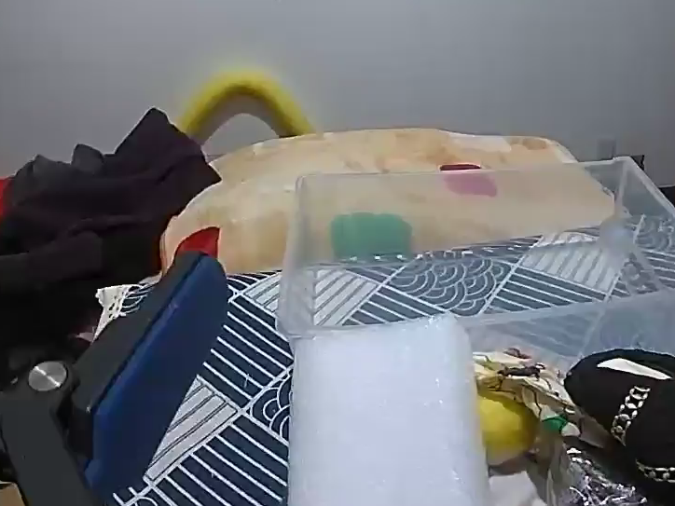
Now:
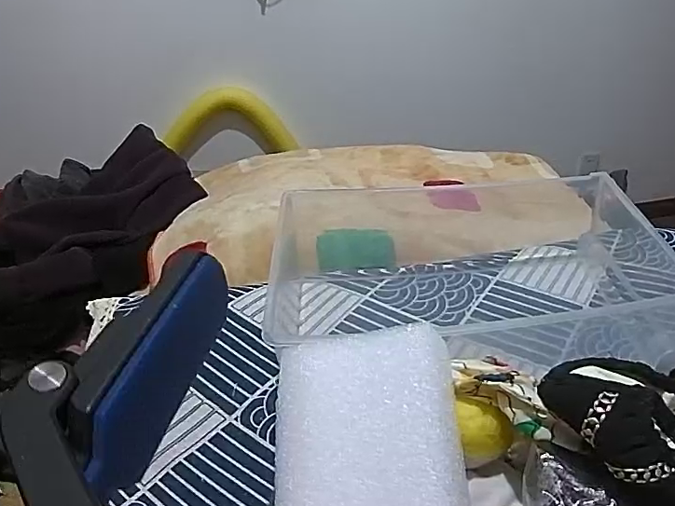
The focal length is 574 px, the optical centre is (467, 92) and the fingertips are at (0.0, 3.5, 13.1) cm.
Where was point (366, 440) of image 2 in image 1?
[384, 437]
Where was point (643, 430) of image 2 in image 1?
out of view
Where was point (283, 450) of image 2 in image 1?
[298, 446]
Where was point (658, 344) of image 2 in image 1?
out of view
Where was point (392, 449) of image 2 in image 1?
[412, 448]
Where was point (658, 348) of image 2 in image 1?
out of view
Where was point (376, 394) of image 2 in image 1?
[395, 389]
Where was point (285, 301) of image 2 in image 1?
[300, 289]
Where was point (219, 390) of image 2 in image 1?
[231, 382]
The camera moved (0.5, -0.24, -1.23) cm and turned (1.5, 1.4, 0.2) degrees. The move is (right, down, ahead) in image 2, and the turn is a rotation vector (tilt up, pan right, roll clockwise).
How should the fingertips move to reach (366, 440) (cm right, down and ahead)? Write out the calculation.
Same point in image 1: (384, 437)
Lens distortion: too large to triangulate
Depth by eye ≈ 20.3 cm
Right of the camera ≈ -4.2 cm
Down from the camera ≈ 14.4 cm
From the fingertips = (right, down, depth) - fingertips = (-4.2, 14.4, 20.3) - (0.0, 3.5, 13.1) = (-4.2, 10.9, 7.2) cm
Between the fingers? no
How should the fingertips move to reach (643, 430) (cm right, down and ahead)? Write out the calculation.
Same point in image 1: out of view, so can't triangulate
Depth by eye ≈ 19.0 cm
Right of the camera ≈ 7.0 cm
Down from the camera ≈ 13.4 cm
From the fingertips = (right, down, depth) - fingertips = (7.0, 13.4, 19.0) - (0.0, 3.5, 13.1) = (7.0, 9.9, 5.9) cm
Between the fingers? no
